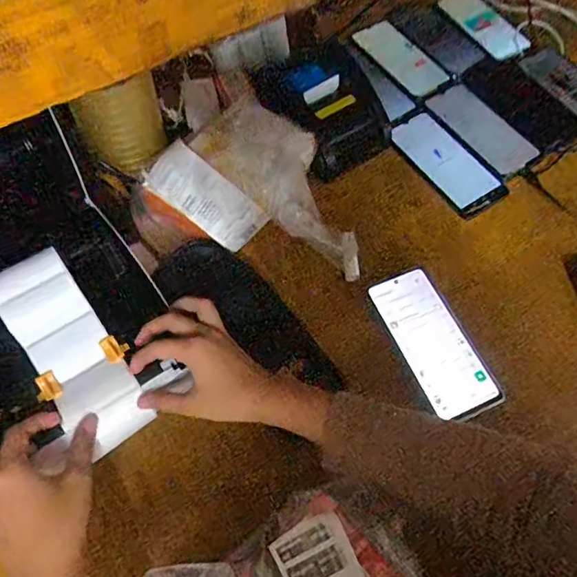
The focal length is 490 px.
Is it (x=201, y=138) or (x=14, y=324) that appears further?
(x=201, y=138)

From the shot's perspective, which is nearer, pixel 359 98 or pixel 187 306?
pixel 187 306

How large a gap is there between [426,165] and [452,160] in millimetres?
32

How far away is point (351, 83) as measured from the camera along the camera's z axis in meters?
0.616

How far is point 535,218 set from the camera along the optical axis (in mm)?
597

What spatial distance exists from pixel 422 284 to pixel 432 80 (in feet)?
1.121

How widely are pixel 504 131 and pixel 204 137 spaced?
15.91 inches

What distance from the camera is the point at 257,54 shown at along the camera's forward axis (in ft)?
2.200

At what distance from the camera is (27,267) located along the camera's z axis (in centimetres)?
41.1

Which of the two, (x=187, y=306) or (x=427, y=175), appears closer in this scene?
(x=187, y=306)

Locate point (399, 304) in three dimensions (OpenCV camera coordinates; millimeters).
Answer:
(121, 18, 537)

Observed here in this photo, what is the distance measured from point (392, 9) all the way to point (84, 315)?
2.038 ft

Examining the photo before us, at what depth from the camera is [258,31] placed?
2.194 ft

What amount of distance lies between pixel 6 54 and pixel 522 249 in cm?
56.1

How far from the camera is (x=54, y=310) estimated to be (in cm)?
42.1

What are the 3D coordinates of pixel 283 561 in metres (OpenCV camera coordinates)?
(-0.004, 0.195, 0.350)

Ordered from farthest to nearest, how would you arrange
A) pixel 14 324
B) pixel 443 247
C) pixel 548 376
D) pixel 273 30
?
pixel 273 30 → pixel 443 247 → pixel 548 376 → pixel 14 324

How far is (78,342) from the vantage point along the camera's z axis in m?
0.429

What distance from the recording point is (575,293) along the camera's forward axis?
0.544 m

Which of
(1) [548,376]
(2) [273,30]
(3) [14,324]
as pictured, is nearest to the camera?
(3) [14,324]

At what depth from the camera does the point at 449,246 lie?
58.9cm

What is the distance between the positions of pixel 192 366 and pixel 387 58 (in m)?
0.571

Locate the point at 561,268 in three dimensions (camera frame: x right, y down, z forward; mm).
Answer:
(314, -23, 565)
